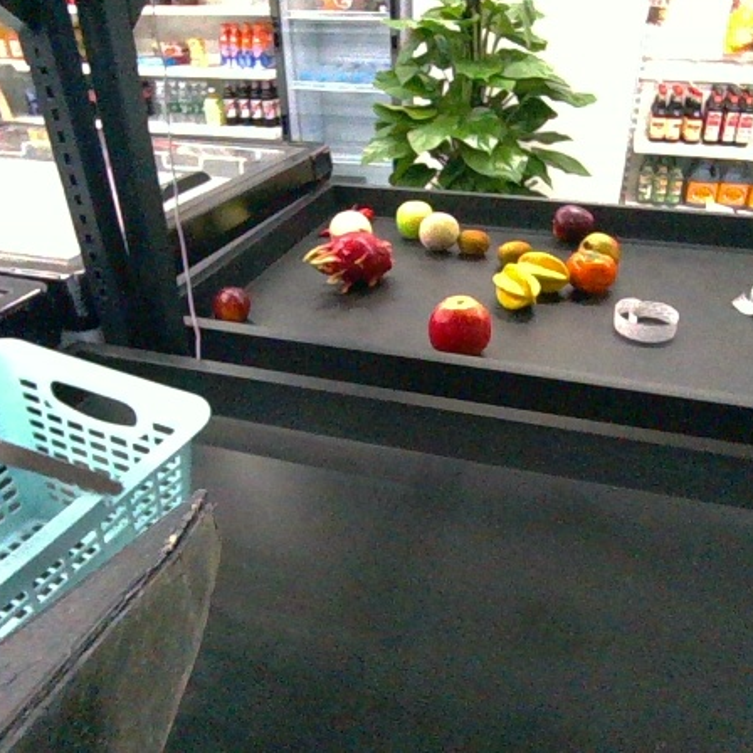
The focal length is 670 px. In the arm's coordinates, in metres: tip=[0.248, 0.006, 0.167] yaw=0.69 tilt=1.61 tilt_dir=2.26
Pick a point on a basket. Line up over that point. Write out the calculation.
Basket: pixel (32, 558)
Spot straight below the gripper: below the image
Gap right in the image ≈ -0.263 m
Gap up in the image ≈ 0.235 m
Image right, in the arm's axes = (cos(yaw), sin(yaw)) = (cos(0.69), sin(0.69)) = (0.771, 0.637)
Image up, in the arm's axes = (-sin(yaw), cos(yaw)) = (-0.637, 0.771)
Move = gap right × image right + gap up × image up = -0.263 × (0.771, 0.637) + 0.235 × (-0.637, 0.771) = (-0.352, 0.014) m
Target = tip + move = (0.248, 0.006) + (-0.352, 0.014) = (-0.104, 0.020) m
Distance to move = √((-0.352)² + 0.014²) = 0.352 m
Lined up to begin with (within 0.02 m)? 0.352 ≥ 0.02, so no
